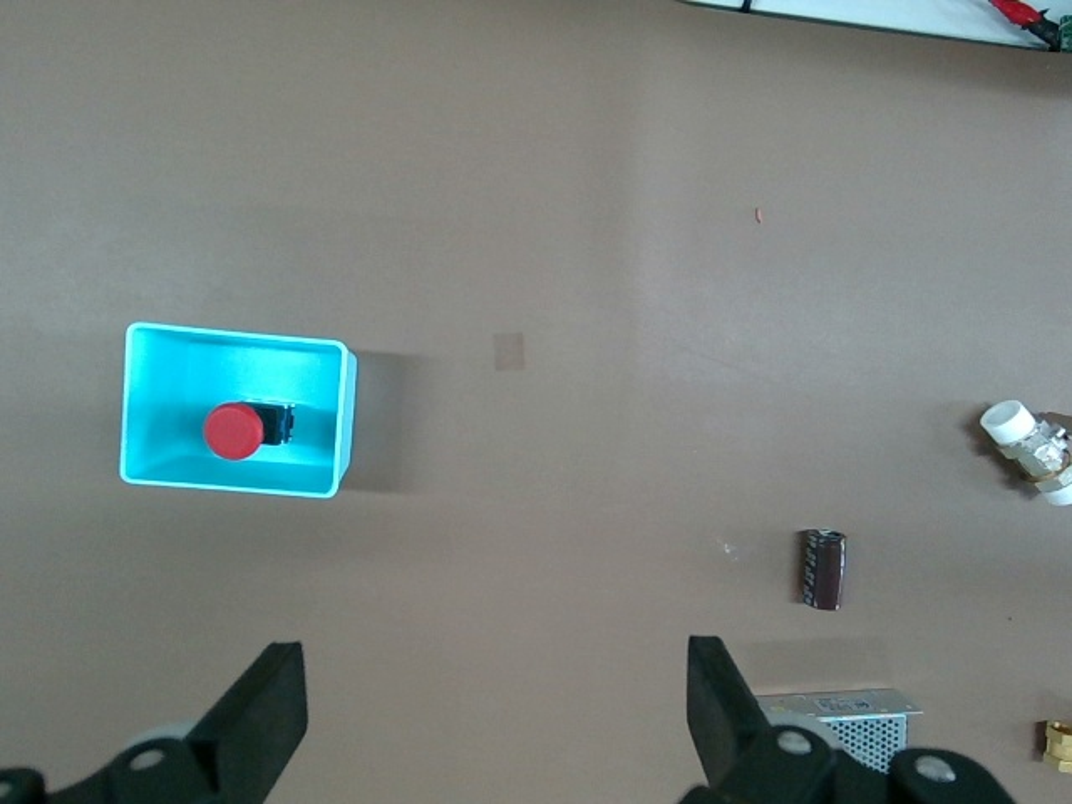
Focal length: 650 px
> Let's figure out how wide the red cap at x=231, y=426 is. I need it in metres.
0.038 metres
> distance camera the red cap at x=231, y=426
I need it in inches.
16.9 inches
